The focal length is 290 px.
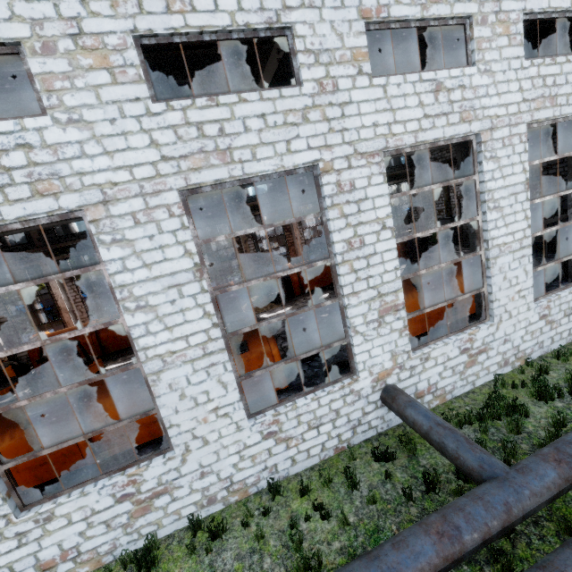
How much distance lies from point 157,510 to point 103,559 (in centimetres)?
136

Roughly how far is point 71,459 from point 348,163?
10.8 meters

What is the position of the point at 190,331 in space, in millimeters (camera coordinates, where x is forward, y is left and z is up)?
(5762, 1918, -909)

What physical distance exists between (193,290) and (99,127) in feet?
10.4

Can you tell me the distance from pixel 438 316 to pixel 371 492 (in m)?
7.43

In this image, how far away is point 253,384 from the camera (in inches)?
371

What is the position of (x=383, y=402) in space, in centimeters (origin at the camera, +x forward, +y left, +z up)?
(732, -251, -299)

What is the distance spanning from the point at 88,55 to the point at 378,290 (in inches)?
278

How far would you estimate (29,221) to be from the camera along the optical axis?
4848 mm

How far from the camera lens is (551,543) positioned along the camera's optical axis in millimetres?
4633

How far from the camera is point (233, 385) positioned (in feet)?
20.4

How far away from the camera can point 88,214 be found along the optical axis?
4953mm

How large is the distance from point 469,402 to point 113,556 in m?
9.22

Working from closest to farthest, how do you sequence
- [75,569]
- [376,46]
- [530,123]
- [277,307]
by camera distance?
[75,569] → [530,123] → [376,46] → [277,307]

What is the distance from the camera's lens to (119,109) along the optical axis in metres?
4.87

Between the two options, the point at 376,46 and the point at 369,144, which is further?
the point at 376,46

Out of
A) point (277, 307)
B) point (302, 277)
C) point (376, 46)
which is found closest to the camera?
point (376, 46)

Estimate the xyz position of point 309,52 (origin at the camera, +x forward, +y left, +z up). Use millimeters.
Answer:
(5652, -468, 4619)

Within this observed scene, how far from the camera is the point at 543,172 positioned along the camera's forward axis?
1814 centimetres

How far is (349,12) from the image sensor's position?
18.9ft

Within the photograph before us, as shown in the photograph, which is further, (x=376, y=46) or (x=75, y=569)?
(x=376, y=46)

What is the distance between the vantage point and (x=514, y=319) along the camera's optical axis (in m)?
8.50

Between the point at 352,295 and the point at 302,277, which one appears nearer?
the point at 352,295
